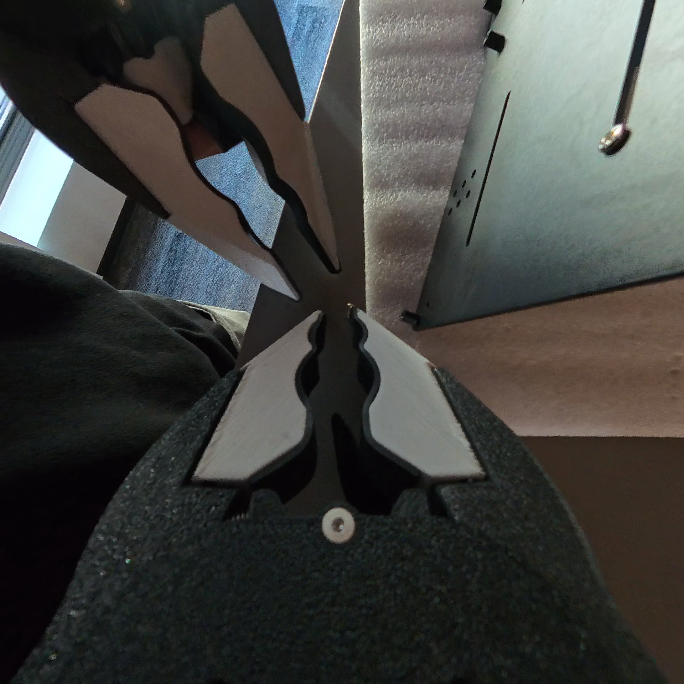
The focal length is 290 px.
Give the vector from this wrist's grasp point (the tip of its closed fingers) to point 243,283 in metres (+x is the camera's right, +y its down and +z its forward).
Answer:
(-0.460, -0.258, 1.195)

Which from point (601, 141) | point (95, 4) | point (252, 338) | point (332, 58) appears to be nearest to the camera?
point (601, 141)

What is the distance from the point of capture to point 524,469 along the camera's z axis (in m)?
0.065

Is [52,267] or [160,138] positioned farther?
[52,267]

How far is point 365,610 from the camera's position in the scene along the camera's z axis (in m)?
0.042

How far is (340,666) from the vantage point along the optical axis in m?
0.037

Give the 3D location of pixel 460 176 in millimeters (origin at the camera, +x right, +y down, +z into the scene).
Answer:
(60, -85, 147)

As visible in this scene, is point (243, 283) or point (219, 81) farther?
point (243, 283)

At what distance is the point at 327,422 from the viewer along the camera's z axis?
147 mm

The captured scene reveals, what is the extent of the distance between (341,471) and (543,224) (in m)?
0.127

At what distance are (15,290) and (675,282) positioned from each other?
1.077ft

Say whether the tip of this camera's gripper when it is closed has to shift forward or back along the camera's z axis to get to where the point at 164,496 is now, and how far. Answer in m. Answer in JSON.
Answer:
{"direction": "back", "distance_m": 0.092}

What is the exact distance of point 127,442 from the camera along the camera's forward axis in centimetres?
13.1

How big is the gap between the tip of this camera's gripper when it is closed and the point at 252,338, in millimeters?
51

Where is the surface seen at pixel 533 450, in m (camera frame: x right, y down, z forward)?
(0.091, 0.052, 0.136)

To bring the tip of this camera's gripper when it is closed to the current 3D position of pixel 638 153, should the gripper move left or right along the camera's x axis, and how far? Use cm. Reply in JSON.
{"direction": "right", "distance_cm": 5.6}

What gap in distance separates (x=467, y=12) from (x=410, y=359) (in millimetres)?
231

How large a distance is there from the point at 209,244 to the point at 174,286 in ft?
4.832

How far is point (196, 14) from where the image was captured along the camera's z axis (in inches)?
3.96

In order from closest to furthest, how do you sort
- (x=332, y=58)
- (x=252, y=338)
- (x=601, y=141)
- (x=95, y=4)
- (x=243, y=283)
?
(x=601, y=141)
(x=95, y=4)
(x=252, y=338)
(x=332, y=58)
(x=243, y=283)

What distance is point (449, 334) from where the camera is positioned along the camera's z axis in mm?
147

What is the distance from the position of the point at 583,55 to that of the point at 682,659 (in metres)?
0.227

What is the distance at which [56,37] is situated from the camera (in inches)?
3.48

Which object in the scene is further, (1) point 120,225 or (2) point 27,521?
(1) point 120,225

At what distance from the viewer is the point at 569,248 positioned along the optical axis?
0.208 ft

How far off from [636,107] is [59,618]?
0.138m

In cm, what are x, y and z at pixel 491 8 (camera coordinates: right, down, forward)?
(8.9, -19.7, 17.0)
